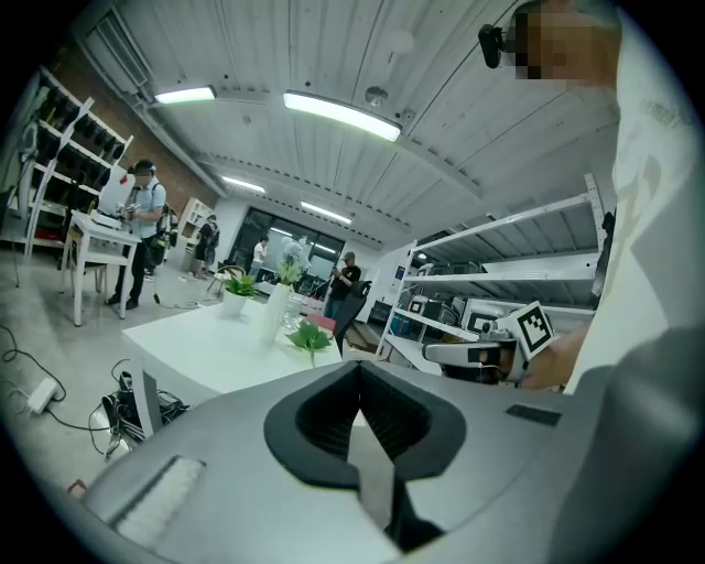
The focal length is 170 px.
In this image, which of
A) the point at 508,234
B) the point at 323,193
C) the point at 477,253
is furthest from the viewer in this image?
the point at 323,193

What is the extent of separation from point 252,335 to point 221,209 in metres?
5.97

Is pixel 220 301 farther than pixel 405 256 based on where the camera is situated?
No

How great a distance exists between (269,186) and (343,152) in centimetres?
278.6

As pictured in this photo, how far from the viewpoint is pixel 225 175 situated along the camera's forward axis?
3.17 metres

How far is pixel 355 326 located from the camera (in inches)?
176.07

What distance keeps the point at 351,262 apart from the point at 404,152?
1843 millimetres

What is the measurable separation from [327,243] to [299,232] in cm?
100.7

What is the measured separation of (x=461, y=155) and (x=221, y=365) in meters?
2.58

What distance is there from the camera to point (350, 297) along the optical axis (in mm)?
1653

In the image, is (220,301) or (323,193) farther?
(323,193)

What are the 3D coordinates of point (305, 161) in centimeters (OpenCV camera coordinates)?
(-88.9, -213.8, 257.0)

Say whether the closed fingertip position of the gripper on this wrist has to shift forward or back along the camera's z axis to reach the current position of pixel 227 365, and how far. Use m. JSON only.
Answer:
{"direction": "forward", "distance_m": 0.215}

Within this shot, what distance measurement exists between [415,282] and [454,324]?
26.79 inches

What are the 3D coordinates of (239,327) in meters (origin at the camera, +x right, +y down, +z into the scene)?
(-0.436, 0.181, 0.545)

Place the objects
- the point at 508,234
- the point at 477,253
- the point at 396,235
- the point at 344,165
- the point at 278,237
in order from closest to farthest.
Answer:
the point at 508,234
the point at 477,253
the point at 344,165
the point at 396,235
the point at 278,237

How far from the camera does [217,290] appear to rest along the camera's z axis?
3017 millimetres

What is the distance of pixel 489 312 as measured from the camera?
102.0 centimetres

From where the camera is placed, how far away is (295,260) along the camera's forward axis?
57.1 centimetres

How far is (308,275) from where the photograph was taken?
5.07m

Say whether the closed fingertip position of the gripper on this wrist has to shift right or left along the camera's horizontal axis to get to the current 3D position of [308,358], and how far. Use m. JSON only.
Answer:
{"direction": "left", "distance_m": 0.171}

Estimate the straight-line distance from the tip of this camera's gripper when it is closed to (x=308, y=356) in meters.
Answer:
0.54

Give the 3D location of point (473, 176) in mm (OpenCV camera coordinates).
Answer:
(1526, -1339, 1691)

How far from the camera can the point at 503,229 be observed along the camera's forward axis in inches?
40.45

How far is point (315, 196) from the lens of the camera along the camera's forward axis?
3.37m

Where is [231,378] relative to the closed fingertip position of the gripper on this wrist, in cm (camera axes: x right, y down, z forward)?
(-28.4, 16.7, 18.1)

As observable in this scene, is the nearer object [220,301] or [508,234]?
[508,234]
